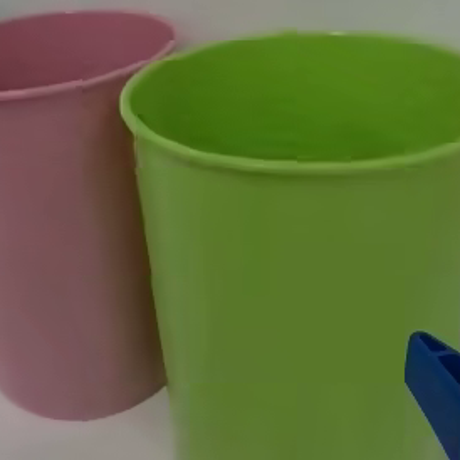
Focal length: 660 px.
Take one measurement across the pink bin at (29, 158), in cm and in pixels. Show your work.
True size ≈ 26.1 cm
Edge pixels: (34, 15), (34, 410)
Apparent size = 410 - 15 = 395 px
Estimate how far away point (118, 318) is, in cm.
38.5
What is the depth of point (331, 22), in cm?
37.7
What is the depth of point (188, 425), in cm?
33.4
